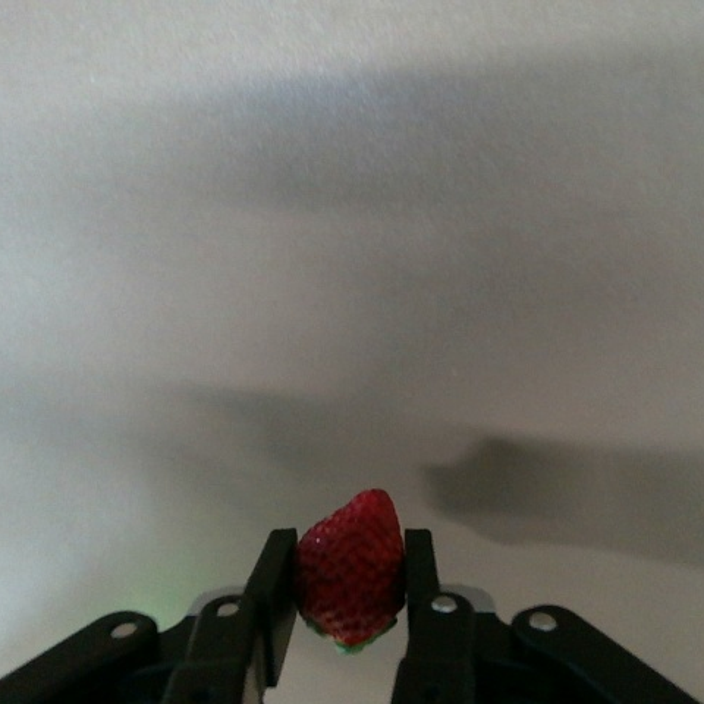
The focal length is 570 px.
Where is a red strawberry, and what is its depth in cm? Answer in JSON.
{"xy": [349, 556], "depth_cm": 14.2}
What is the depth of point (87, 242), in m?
0.214
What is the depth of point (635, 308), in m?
0.138
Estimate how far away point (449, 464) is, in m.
0.182
